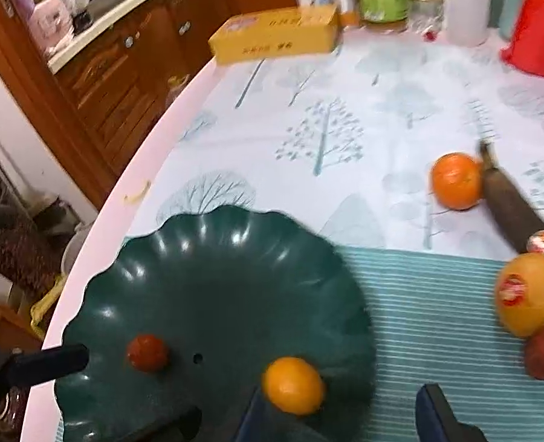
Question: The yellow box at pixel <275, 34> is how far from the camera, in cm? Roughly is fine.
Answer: 49 cm

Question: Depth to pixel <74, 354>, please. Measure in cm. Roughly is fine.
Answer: 19 cm

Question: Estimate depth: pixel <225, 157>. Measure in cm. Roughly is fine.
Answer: 38 cm

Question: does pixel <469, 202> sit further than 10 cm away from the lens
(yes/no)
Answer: Yes

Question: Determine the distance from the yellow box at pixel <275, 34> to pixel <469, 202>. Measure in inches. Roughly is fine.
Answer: 15 in

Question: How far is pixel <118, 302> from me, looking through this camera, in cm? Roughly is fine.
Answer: 28 cm

